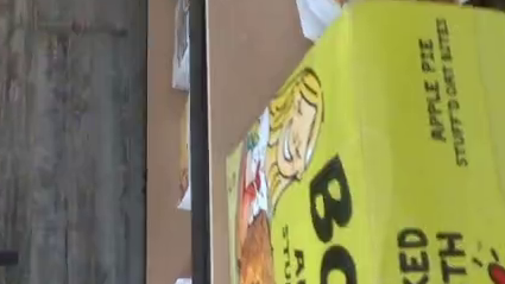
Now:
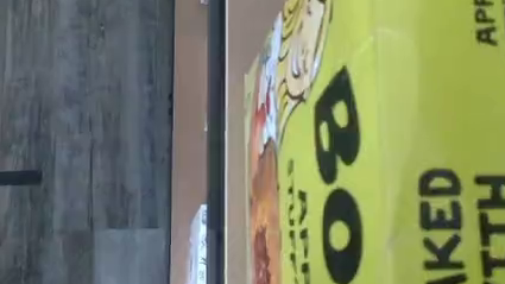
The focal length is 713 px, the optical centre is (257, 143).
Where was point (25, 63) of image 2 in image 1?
[2, 147]
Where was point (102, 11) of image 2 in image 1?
[77, 96]
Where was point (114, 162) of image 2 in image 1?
[89, 240]
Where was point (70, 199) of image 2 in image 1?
[45, 278]
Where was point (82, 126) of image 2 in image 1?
[58, 206]
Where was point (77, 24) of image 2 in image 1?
[53, 109]
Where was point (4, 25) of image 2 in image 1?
out of view
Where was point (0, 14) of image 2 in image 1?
out of view
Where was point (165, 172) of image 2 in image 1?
[139, 249]
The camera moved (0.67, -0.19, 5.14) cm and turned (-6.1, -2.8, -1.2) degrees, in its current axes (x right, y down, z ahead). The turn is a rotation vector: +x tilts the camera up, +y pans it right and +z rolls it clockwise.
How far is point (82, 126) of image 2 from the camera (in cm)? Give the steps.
Same point in image 1: (58, 206)
Lens distortion: small
Corrected for the turn = (58, 206) rotated by (6.1, 2.8, 1.2) degrees = (95, 126)
Shift in x = 95 − 82 = 13 px
Pixels from centre = 95 − 257 = -162 px
Depth = (focal length × move right − pixels from centre × move ahead) / shift = (713 × 0.67 − (-162) × 5.14) / 13 = (477.71 − (-832.68)) / 13 = 1310.39 / 13 = 100.8 cm
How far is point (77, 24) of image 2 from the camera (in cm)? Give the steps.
Same point in image 1: (53, 109)
Lens distortion: small
Corrected for the turn = (53, 109) rotated by (6.1, 2.8, 1.2) degrees = (90, 29)
Shift in x = 90 − 77 = 13 px
Pixels from centre = 90 − 257 = -167 px
Depth = (focal length × move right − pixels from centre × move ahead) / shift = (713 × 0.67 − (-167) × 5.14) / 13 = (477.71 − (-858.38)) / 13 = 1336.09 / 13 = 102.8 cm
